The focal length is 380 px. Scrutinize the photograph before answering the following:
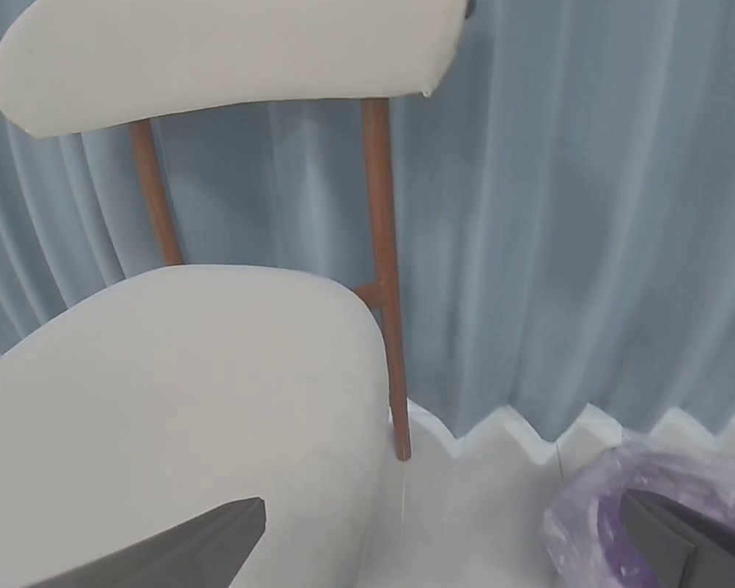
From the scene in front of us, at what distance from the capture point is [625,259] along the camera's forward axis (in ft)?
1.34

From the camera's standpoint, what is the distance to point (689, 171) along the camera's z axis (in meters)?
0.40

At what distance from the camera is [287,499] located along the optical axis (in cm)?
17.7

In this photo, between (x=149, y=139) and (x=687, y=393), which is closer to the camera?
(x=149, y=139)

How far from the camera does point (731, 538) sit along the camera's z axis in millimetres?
41

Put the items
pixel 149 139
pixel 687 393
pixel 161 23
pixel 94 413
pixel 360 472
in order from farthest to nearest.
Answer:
pixel 687 393
pixel 149 139
pixel 161 23
pixel 94 413
pixel 360 472

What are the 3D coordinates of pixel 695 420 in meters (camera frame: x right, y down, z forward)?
(0.683, 0.267, 0.591)

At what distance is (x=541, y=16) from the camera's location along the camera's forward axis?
330mm

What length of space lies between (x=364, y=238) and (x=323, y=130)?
16.0 centimetres

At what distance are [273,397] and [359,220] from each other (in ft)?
1.05

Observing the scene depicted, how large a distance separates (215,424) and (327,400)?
0.07 meters

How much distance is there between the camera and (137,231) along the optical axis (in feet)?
1.84

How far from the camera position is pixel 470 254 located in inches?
18.03

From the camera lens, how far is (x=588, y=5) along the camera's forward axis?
32.7 cm

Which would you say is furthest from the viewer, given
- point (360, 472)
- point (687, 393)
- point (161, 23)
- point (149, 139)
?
point (687, 393)

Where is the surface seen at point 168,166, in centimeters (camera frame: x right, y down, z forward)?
(-24.9, -15.7, 44.5)

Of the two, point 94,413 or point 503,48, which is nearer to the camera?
point 94,413

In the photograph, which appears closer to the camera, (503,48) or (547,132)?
(503,48)

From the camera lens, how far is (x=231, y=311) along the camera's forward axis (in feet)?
1.09

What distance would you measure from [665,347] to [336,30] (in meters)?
0.62

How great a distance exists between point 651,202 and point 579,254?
0.13 meters

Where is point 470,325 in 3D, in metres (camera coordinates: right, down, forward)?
(0.142, 0.044, 0.513)

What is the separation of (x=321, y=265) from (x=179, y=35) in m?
0.32
